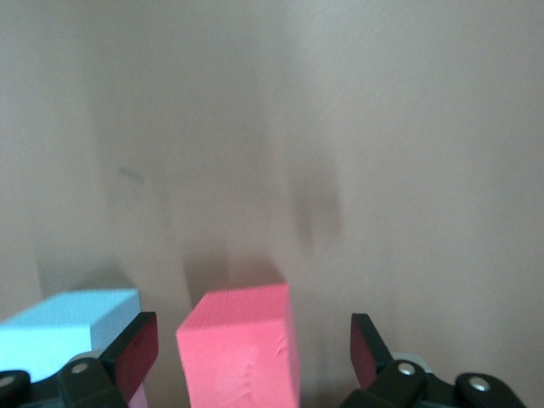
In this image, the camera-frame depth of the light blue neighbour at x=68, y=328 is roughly 18.0 centimetres.
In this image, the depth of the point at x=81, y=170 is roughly 23.4 centimetres.
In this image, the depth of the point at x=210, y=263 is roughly 23.3 centimetres.
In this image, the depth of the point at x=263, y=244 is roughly 22.9 centimetres.
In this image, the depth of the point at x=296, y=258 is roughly 22.8 centimetres.
